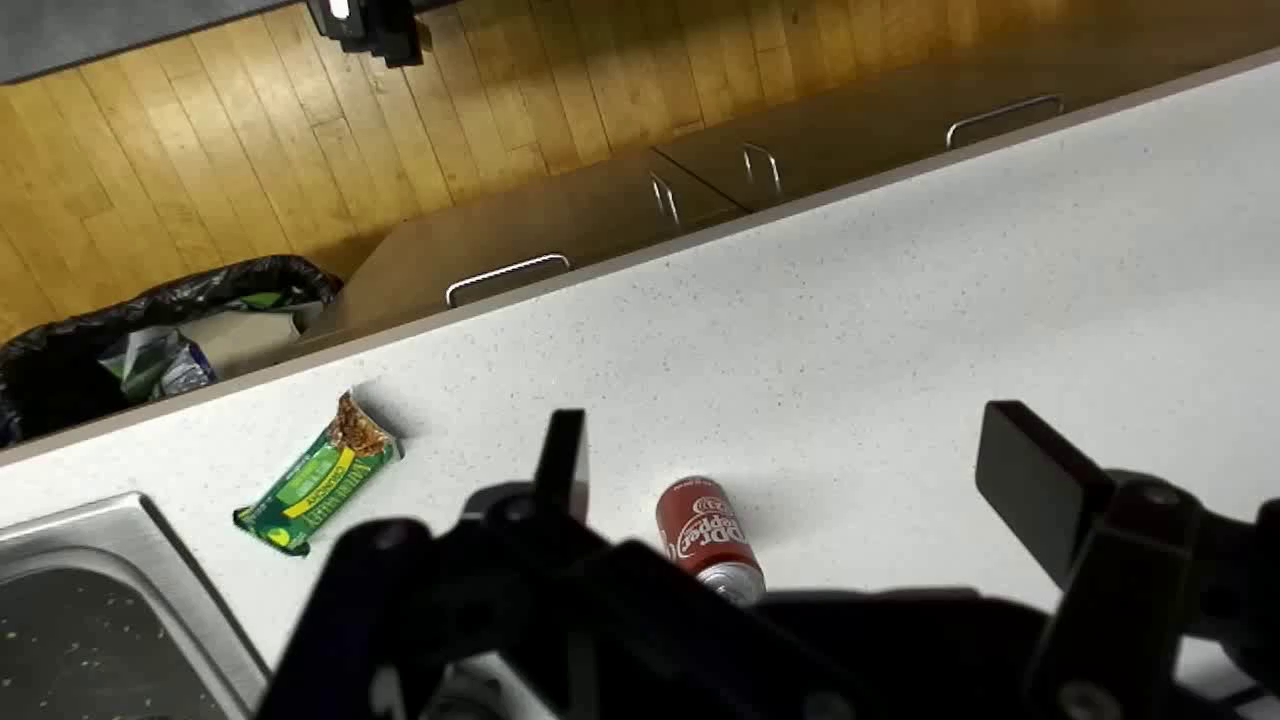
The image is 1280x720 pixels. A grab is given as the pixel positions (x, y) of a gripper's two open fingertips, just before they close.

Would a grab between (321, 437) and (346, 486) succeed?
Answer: No

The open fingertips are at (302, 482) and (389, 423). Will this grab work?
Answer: No

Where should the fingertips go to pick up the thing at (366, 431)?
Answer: [[284, 446], [364, 499]]

